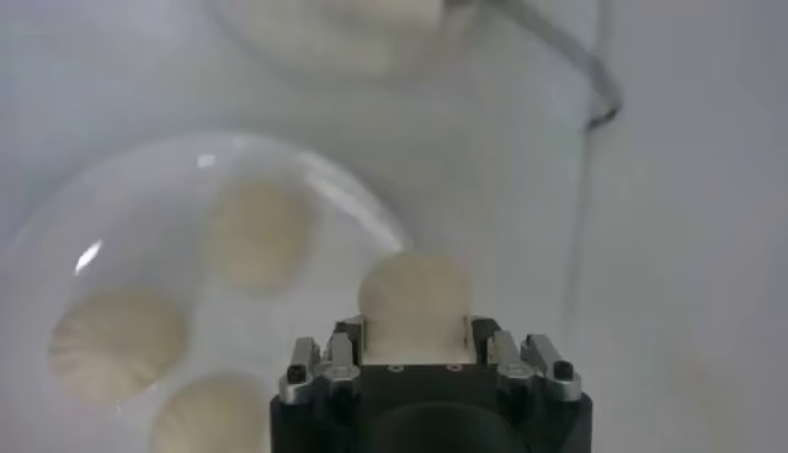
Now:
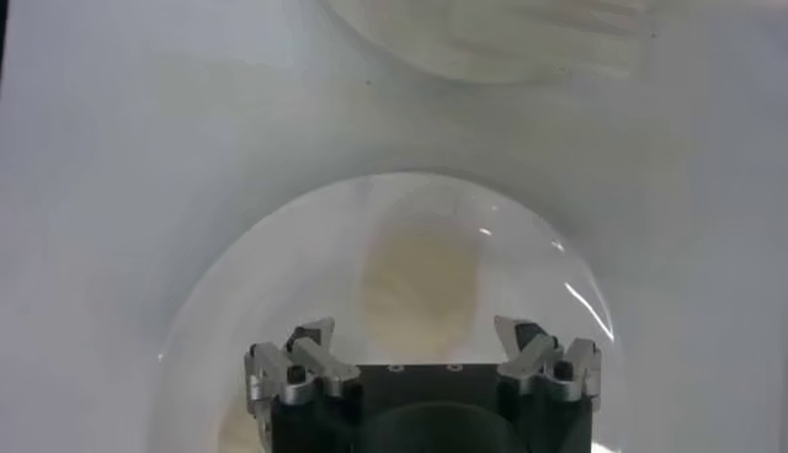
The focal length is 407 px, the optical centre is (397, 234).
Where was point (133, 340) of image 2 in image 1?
out of view
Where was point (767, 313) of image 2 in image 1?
[589, 264]
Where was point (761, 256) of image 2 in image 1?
[586, 215]
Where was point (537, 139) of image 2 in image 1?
[390, 89]
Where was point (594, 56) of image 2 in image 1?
[446, 22]
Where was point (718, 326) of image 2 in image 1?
[548, 273]
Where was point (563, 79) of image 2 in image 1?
[417, 39]
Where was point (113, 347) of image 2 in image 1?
out of view
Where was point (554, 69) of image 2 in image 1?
[409, 29]
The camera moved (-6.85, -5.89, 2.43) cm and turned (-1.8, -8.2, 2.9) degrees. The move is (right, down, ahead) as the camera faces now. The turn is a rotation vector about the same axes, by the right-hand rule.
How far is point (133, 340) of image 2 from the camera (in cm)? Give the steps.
Same point in image 1: out of view, so can't triangulate
Depth by eye: about 25.3 cm
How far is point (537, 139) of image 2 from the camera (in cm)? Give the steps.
Same point in image 1: (390, 89)
Lens distortion: small
Corrected for the turn = (390, 89) rotated by (1.8, 8.2, -2.9) degrees = (441, 72)
Parallax in x = 441 - 537 = -96 px
Pixels from centre = 441 - 397 = 44 px
Depth = (focal length * move right - pixels from centre * move ahead) / parallax = (407 * (-6.85) - 44 * 2.43) / (-96) = (-2787.95 - 106.92) / (-96) = -2894.87 / (-96) = 30.2 cm
